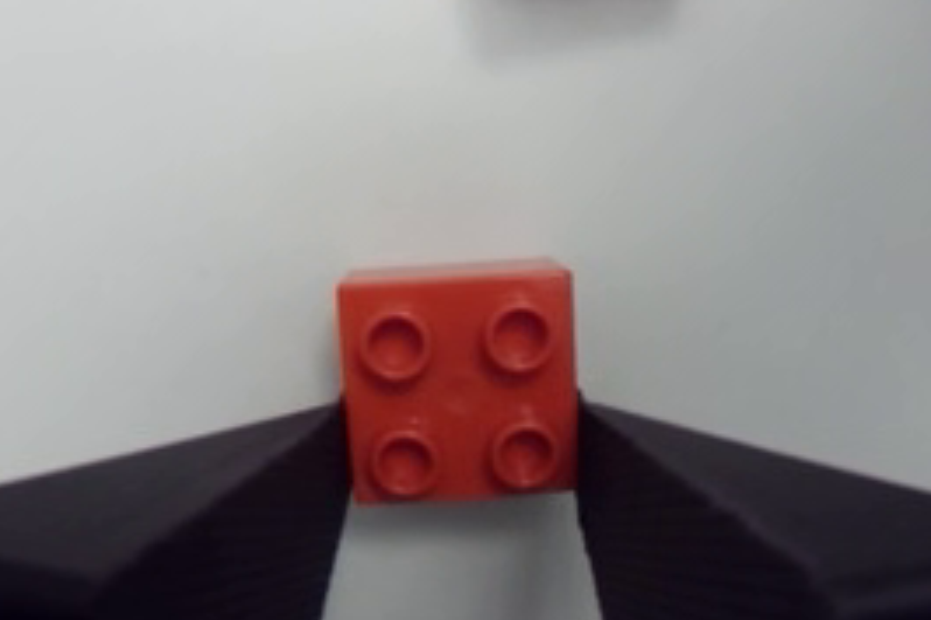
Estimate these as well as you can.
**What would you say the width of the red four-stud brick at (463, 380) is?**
It measures about 3.2 centimetres.

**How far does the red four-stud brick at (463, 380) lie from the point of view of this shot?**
It's about 10.5 centimetres away.

